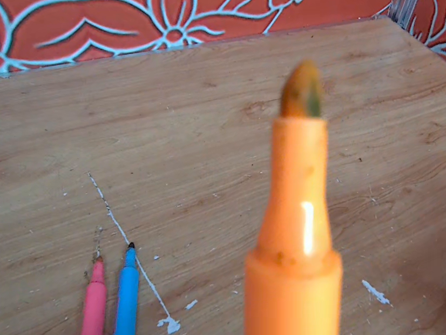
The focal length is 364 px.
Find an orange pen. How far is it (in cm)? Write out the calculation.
Pixel: (291, 313)
Edges: (244, 297), (341, 298)
Size in the image = √((341 − 244)² + (298 − 297)²) = 97 px
Real size ≈ 1.4 cm
Distance = focal length × real size / size in the image = 364 × 1.4 / 97 = 5.3 cm
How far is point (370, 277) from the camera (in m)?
0.332
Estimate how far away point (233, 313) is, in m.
0.294
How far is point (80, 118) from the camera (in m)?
0.409
